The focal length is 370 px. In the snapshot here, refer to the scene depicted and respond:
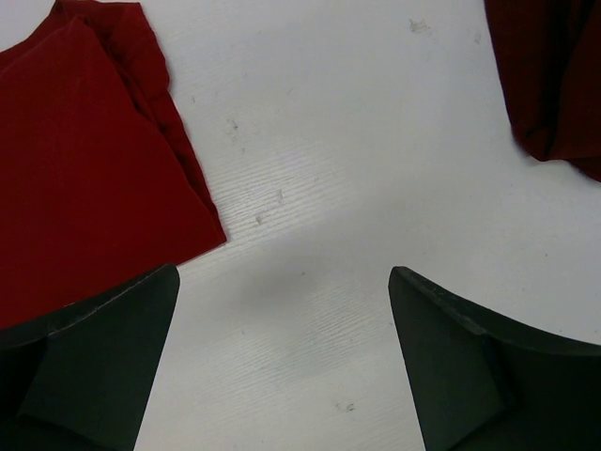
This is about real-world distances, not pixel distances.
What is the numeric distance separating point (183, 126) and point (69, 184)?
103 millimetres

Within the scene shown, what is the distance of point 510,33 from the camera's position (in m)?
0.335

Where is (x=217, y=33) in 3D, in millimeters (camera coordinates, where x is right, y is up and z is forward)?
(-71, 178, 327)

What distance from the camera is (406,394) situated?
0.337 metres

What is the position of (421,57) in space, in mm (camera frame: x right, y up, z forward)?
(115, 160, 337)

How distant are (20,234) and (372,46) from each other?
338 mm

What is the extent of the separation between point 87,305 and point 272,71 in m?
0.286

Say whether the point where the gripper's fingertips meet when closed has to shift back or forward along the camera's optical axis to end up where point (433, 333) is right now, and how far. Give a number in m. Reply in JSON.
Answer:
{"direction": "back", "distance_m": 0.046}

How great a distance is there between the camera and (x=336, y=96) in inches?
13.11

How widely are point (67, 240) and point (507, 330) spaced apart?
303mm

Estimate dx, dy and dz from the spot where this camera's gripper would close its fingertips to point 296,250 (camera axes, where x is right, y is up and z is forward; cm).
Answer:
(0.5, 0.0, 18.2)

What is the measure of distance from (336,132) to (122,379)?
0.278 meters

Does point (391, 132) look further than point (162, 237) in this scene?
Yes

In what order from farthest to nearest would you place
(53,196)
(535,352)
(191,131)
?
(191,131), (53,196), (535,352)

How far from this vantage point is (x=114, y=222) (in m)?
0.284

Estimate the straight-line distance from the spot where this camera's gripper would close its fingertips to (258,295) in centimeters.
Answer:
18.7

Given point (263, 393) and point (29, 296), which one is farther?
point (263, 393)

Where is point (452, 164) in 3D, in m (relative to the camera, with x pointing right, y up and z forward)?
(0.144, 0.061, 0.339)

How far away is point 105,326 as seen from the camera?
95 mm

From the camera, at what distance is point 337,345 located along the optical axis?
33.4cm

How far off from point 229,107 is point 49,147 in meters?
0.148

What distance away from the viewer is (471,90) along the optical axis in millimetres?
339

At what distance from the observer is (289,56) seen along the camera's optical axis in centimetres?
33.1

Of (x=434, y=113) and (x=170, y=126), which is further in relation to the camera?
(x=434, y=113)

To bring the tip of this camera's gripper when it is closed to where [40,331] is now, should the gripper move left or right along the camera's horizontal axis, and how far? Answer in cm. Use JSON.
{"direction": "left", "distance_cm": 5.1}

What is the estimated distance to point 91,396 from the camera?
0.291 ft

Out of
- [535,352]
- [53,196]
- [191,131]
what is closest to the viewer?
[535,352]
